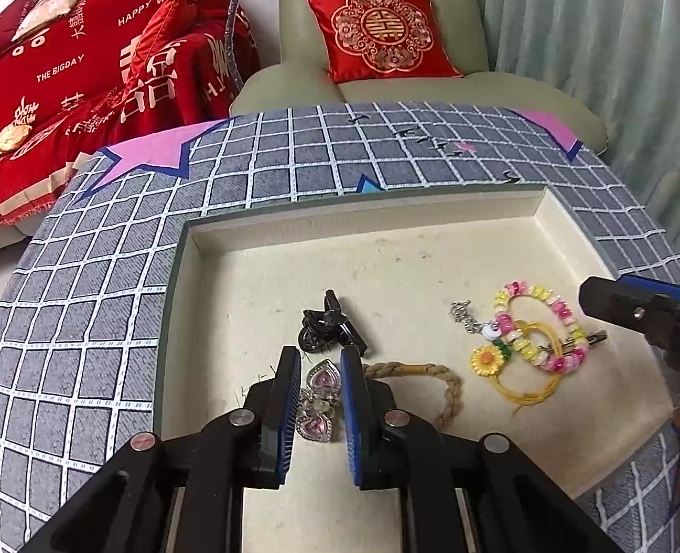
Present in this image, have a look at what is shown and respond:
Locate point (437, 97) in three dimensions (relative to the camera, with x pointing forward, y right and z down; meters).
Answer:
(0.699, 0.251, -0.446)

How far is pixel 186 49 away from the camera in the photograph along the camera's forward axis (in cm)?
57.5

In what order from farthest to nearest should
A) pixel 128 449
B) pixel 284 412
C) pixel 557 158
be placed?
pixel 557 158 → pixel 284 412 → pixel 128 449

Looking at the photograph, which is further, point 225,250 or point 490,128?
point 490,128

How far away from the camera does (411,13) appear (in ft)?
2.450

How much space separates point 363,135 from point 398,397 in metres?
0.284

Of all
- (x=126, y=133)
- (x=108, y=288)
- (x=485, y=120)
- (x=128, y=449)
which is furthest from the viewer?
(x=126, y=133)

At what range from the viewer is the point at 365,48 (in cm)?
76.2

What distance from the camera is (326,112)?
0.384 metres

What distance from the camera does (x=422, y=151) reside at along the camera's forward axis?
1.034ft

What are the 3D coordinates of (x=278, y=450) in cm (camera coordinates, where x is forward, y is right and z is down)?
(7.1, -1.5, 4.3)

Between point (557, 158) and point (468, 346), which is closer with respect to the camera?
point (468, 346)

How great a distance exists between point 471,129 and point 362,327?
0.319 meters

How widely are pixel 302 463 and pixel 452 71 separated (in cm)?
107.5

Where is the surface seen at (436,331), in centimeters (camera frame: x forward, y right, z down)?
(18.2, 5.7, 3.2)

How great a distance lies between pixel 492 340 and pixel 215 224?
19.0cm

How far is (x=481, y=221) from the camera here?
244 mm

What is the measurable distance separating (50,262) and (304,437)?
292mm

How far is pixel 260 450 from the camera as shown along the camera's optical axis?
70 mm

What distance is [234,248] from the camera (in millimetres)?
219

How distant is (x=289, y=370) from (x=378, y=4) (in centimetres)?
107.4

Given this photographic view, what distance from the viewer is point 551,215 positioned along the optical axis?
0.229 metres

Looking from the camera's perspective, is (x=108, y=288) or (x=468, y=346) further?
(x=108, y=288)
